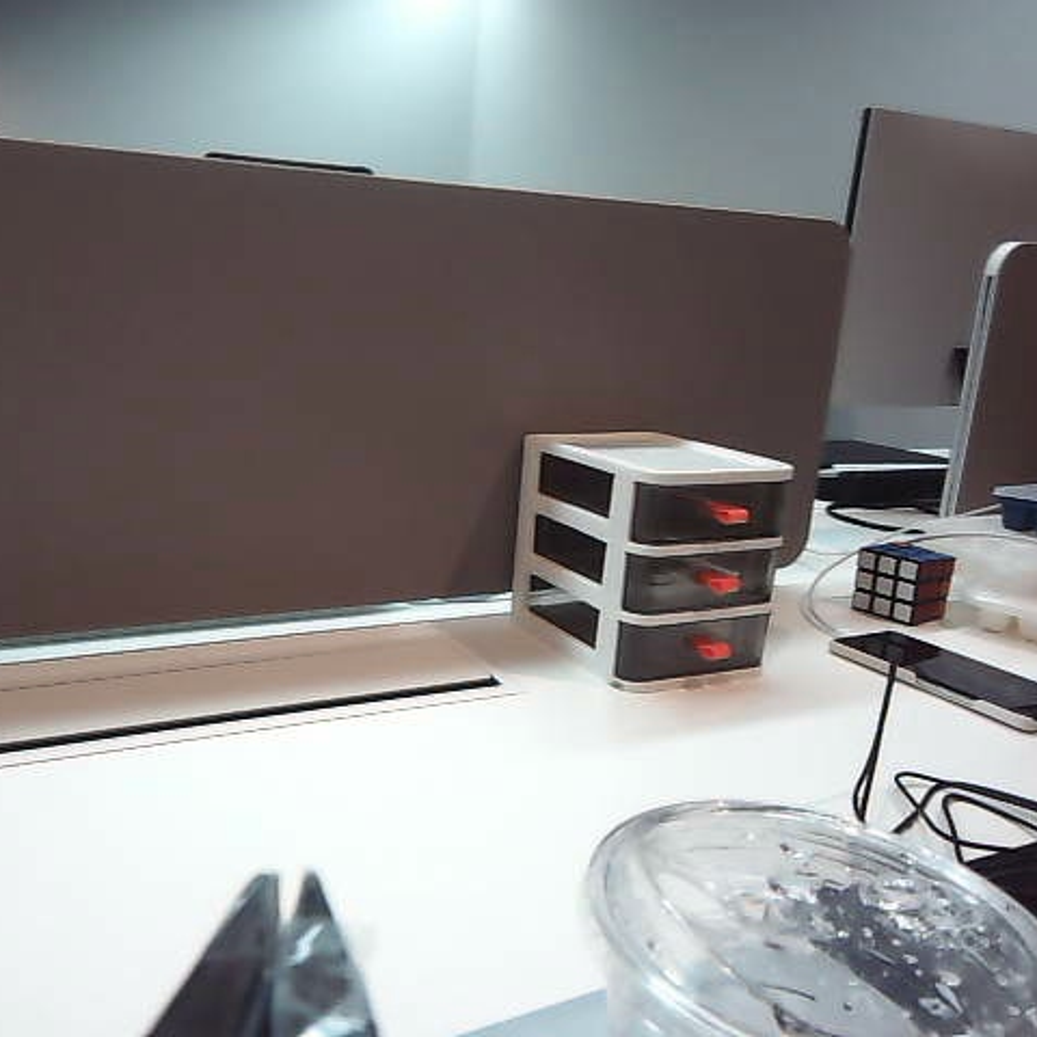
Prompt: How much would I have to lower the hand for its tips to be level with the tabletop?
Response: 208 mm

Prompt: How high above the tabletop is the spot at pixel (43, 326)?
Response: 228 mm

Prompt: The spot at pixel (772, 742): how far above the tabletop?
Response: 0 mm

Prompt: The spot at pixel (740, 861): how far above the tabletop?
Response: 151 mm

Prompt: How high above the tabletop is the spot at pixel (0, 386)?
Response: 190 mm

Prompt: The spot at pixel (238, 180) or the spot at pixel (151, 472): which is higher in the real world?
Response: the spot at pixel (238, 180)

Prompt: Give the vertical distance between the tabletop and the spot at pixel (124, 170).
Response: 327 mm

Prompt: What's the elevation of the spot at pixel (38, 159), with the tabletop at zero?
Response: 328 mm

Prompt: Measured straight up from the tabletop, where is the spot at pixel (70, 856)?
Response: 0 mm

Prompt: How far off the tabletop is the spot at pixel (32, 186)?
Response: 312 mm

